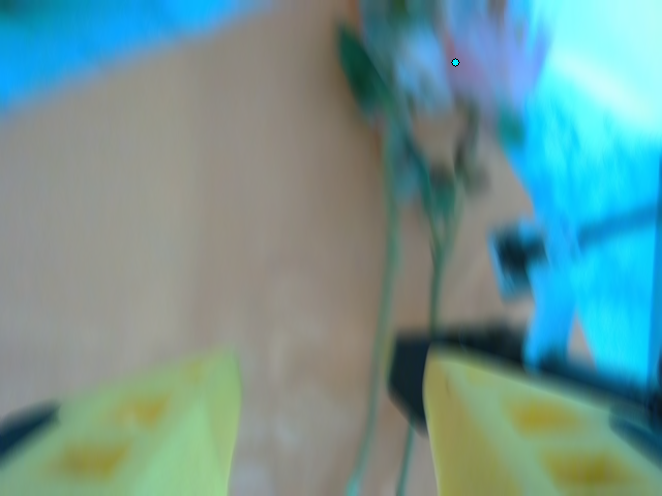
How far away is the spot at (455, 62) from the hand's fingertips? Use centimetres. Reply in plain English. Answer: The spot at (455, 62) is 26.8 centimeters away.
